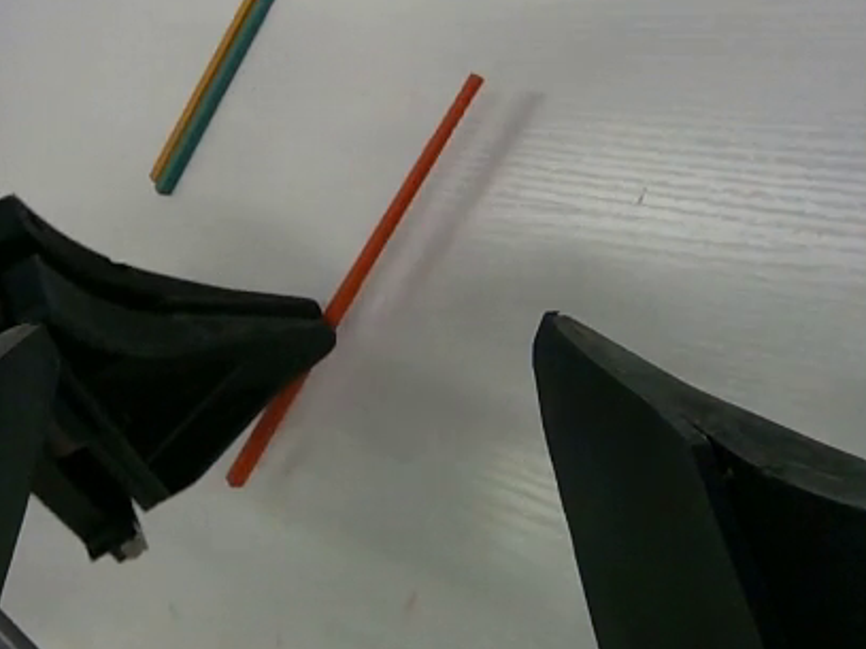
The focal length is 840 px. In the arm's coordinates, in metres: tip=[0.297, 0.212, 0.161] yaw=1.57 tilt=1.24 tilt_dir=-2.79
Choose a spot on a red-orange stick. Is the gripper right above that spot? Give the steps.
Red-orange stick: pixel (345, 296)
Spot straight below the gripper: (636, 362)
Error right in the picture ≈ -0.106 m
Error up in the picture ≈ 0.029 m
Picture right, in the arm's axes = (cos(yaw), sin(yaw)) = (cos(1.57), sin(1.57)) = (0.001, 1.000)
Picture up, in the arm's axes = (-sin(yaw), cos(yaw)) = (-1.000, 0.001)
Move = error right × picture right + error up × picture up = -0.106 × (0.001, 1.000) + 0.029 × (-1.000, 0.001) = (-0.029, -0.106) m
Target = tip + move = (0.297, 0.212) + (-0.029, -0.106) = (0.268, 0.106) m
Distance to move = √((-0.029)² + (-0.106)²) = 0.110 m
Lined up (within 0.02 m)? 0.110 ≥ 0.02, so no
